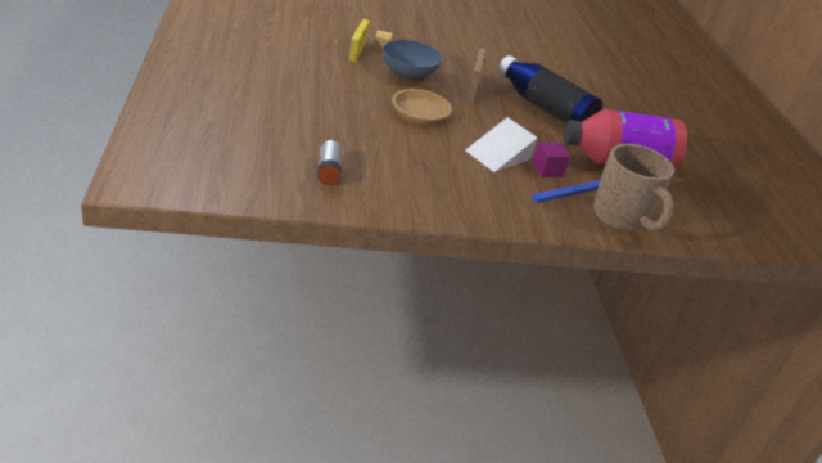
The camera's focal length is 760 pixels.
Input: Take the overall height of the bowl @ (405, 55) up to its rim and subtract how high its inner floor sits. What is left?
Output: 3 centimetres
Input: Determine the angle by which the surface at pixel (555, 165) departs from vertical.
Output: 0 degrees
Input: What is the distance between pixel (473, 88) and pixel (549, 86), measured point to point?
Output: 10 centimetres
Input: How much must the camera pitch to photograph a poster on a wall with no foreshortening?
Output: 37 degrees
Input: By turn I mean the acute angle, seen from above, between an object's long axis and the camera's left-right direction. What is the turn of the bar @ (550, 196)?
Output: 30 degrees
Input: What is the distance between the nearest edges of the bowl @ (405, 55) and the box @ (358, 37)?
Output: 3 centimetres
